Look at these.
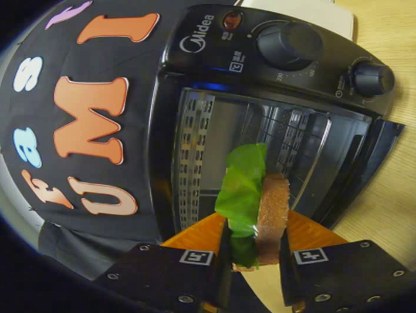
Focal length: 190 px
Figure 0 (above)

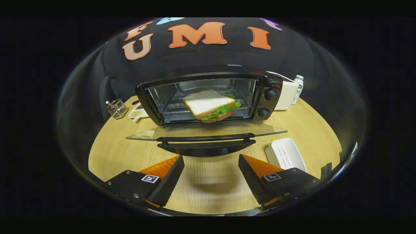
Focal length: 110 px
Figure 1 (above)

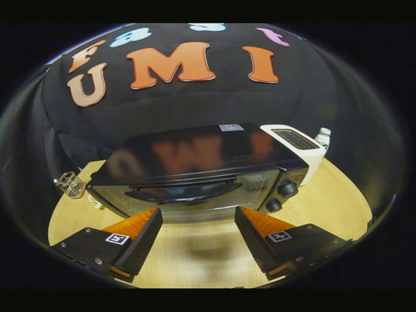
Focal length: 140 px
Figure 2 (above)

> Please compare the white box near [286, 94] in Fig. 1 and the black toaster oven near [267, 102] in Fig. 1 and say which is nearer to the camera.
The black toaster oven.
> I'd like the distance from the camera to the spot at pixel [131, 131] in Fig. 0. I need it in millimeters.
About 609 mm.
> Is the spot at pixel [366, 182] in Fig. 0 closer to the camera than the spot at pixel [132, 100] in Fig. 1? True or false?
True.
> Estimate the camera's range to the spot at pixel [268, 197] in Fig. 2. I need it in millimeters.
About 227 mm.
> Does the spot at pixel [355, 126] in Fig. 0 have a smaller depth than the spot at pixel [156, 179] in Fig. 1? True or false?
False.
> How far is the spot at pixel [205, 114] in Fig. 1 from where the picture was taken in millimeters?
About 256 mm.
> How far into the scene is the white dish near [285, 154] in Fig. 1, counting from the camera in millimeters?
About 230 mm.
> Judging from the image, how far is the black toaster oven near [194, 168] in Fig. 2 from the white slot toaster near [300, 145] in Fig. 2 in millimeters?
About 312 mm.
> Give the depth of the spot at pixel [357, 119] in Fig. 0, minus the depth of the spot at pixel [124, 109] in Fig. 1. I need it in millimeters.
-377 mm.
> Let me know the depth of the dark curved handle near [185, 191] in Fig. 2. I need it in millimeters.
About 176 mm.
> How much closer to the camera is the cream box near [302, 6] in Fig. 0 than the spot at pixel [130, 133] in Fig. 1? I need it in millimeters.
222 mm.
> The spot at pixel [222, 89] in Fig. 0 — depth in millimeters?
About 104 mm.
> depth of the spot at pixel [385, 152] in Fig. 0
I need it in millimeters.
About 111 mm.
